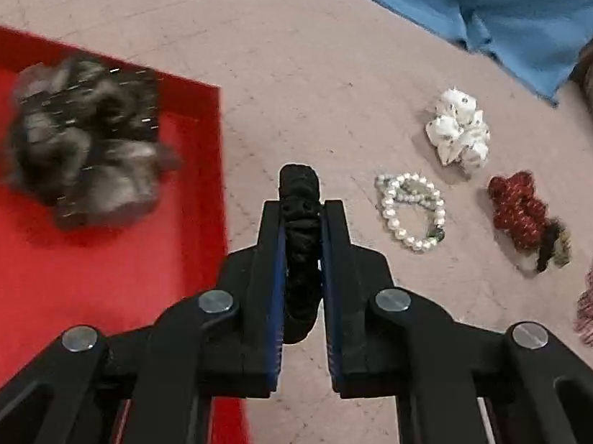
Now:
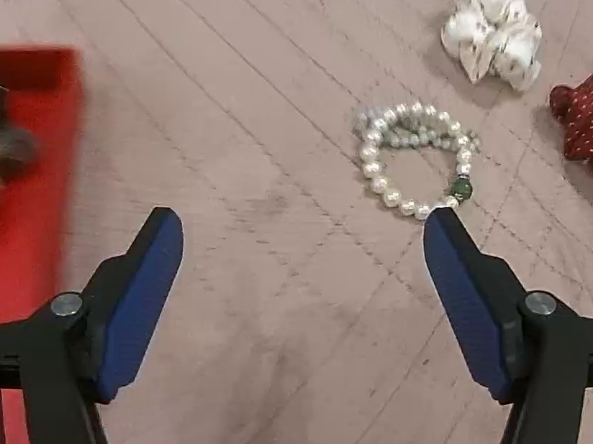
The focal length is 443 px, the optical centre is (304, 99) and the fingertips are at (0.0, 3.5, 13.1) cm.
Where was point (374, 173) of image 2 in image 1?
[391, 216]
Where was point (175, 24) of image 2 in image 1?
[255, 78]
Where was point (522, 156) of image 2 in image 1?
[469, 220]
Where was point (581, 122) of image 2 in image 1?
[509, 203]
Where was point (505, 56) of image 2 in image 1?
[471, 152]
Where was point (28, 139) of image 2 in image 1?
[174, 152]
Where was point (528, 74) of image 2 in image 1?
[481, 165]
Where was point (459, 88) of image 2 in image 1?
[433, 167]
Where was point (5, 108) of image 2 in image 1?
[157, 122]
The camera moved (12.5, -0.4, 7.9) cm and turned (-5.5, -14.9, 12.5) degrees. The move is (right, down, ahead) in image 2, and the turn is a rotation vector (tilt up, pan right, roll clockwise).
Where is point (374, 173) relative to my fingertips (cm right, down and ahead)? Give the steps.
Match in image 1: (391, 216)
Lens distortion: small
Without the rotation = (391, 216) rotated by (5.5, 14.9, -12.5) degrees = (538, 144)
Disparity in x = 538 - 374 = 164 px
Pixels from centre = 538 - 304 = 234 px
Depth = (focal length * move right - pixels from centre * move ahead) / disparity = (443 * 12.5 - 234 * 7.9) / 164 = (5537.5 - 1848.6) / 164 = 3688.9 / 164 = 22.5 cm
Right of the camera = (x - centre x) * depth / focal length = (374 - 304) * 22.5 / 443 = 3.6 cm
Down from the camera = (y - centre y) * depth / focal length = (173 - 99) * 22.5 / 443 = 3.8 cm
Offset = (right, down, depth) - fingertips = (3.6, 3.8, 22.5) - (0.0, 3.5, 13.1) = (3.6, 0.3, 9.4) cm
Between the fingers? no
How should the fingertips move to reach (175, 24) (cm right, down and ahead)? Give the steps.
Match in image 1: (255, 78)
Lens distortion: small
Without the rotation = (255, 78) rotated by (5.5, 14.9, -12.5) degrees = (362, 34)
Disparity in x = 362 - 175 = 187 px
Pixels from centre = 362 - 304 = 58 px
Depth = (focal length * move right - pixels from centre * move ahead) / disparity = (443 * 12.5 - 58 * 7.9) / 187 = (5537.5 - 458.2) / 187 = 5079.3 / 187 = 27.2 cm
Right of the camera: about -8.3 cm
Down from the camera: about -4.8 cm
Offset = (right, down, depth) - fingertips = (-8.3, -4.8, 27.2) - (0.0, 3.5, 13.1) = (-8.3, -8.3, 14.1) cm
Between the fingers? no
